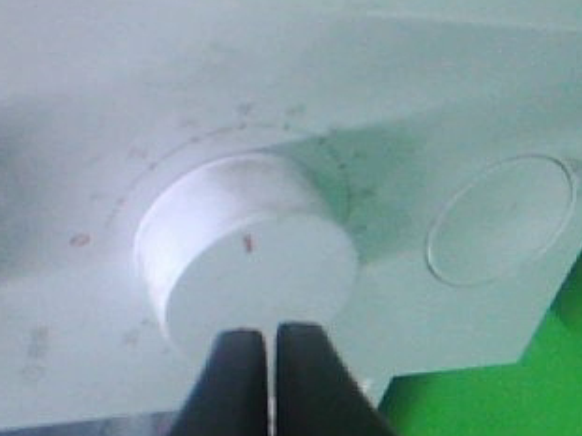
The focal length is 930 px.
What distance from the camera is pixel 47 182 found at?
143mm

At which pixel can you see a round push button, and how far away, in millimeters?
(502, 221), 189 millimeters

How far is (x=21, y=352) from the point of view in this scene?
16.7 centimetres

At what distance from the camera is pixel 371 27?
0.490ft

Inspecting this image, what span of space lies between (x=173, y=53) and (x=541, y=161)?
0.081 m

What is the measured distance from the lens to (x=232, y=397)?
0.098m

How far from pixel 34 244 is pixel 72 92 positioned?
0.029 meters

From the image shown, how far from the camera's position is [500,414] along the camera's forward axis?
258mm

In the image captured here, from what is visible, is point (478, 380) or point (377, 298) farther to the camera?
point (478, 380)

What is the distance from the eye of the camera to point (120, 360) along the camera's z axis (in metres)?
0.177

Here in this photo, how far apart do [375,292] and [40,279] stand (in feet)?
0.224

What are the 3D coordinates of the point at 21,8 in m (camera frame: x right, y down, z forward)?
(-0.037, -0.029, 0.125)

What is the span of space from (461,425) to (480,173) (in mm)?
116

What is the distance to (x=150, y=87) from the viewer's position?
0.458 ft

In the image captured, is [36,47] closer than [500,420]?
Yes

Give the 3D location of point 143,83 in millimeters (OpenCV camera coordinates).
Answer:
(-22, -20, 139)

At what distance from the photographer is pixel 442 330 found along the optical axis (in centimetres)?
20.7

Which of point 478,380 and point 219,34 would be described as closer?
point 219,34
